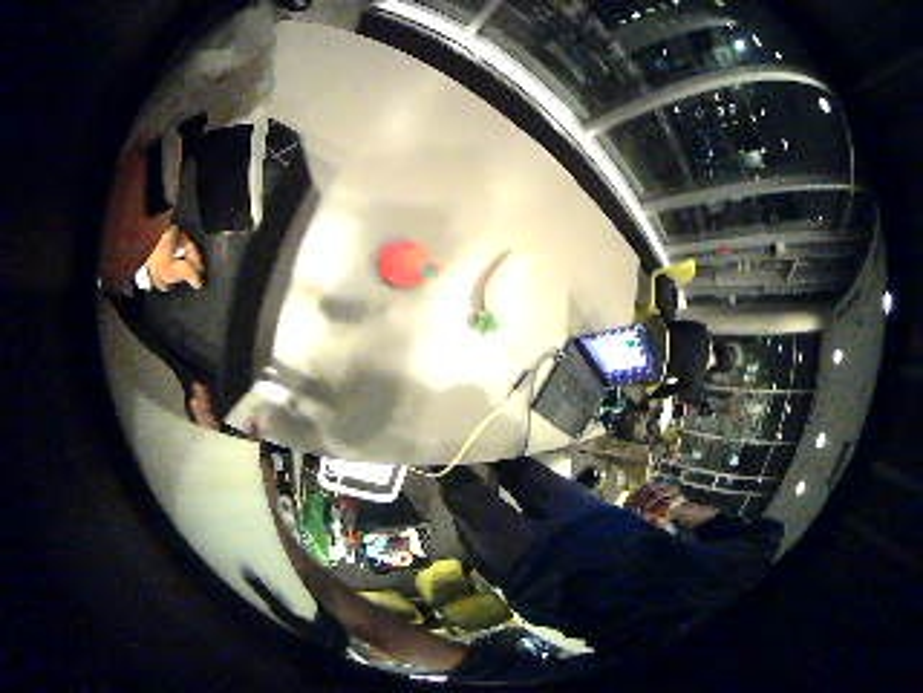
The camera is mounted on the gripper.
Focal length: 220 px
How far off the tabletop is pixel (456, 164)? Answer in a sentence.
Relative to the tabletop, the height of pixel (456, 164) is 0.000 meters.
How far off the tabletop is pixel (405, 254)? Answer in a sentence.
Pixel (405, 254) is 0.064 meters above the tabletop.
